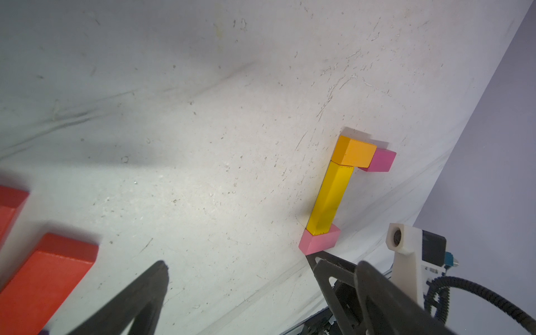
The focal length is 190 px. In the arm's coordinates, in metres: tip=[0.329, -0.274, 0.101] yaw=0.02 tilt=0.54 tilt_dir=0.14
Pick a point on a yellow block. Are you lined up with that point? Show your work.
Yellow block: pixel (339, 172)
Spot straight below the gripper: (214, 193)
Gap right in the picture ≈ 0.141 m
Gap up in the picture ≈ -0.010 m (measured parallel to the ground, though from here the point appears above the landing spot)
Picture right, in the arm's axes = (cos(yaw), sin(yaw)) = (cos(0.02), sin(0.02)) = (1.000, 0.020)
Picture up, in the arm's axes = (-sin(yaw), cos(yaw)) = (-0.020, 1.000)
Move = gap right × picture right + gap up × picture up = 0.141 × (1.000, 0.020) + (-0.010) × (-0.020, 1.000) = (0.141, -0.007) m
Target = tip + move = (0.329, -0.274) + (0.141, -0.007) = (0.470, -0.281) m
Length of the move = √(0.141² + (-0.007)²) = 0.141 m
Lined up (within 0.02 m)? 0.141 ≥ 0.02, so no
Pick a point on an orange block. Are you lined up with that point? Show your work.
Orange block: pixel (60, 261)
Spot straight below the gripper: (214, 193)
Gap right in the picture ≈ -0.095 m
Gap up in the picture ≈ -0.006 m
Picture right, in the arm's axes = (cos(yaw), sin(yaw)) = (cos(0.02), sin(0.02)) = (1.000, 0.020)
Picture up, in the arm's axes = (-sin(yaw), cos(yaw)) = (-0.020, 1.000)
Move = gap right × picture right + gap up × picture up = -0.095 × (1.000, 0.020) + (-0.006) × (-0.020, 1.000) = (-0.095, -0.008) m
Target = tip + move = (0.329, -0.274) + (-0.095, -0.008) = (0.234, -0.282) m
Length of the move = √((-0.095)² + (-0.008)²) = 0.095 m
Lined up (within 0.02 m)? 0.095 ≥ 0.02, so no
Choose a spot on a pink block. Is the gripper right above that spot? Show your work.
Pink block: pixel (317, 243)
Spot straight below the gripper: (214, 193)
Gap right in the picture ≈ 0.124 m
Gap up in the picture ≈ -0.104 m
Picture right, in the arm's axes = (cos(yaw), sin(yaw)) = (cos(0.02), sin(0.02)) = (1.000, 0.020)
Picture up, in the arm's axes = (-sin(yaw), cos(yaw)) = (-0.020, 1.000)
Move = gap right × picture right + gap up × picture up = 0.124 × (1.000, 0.020) + (-0.104) × (-0.020, 1.000) = (0.126, -0.102) m
Target = tip + move = (0.329, -0.274) + (0.126, -0.102) = (0.455, -0.376) m
Length of the move = √(0.126² + (-0.102)²) = 0.162 m
Lined up (within 0.02 m)? 0.162 ≥ 0.02, so no
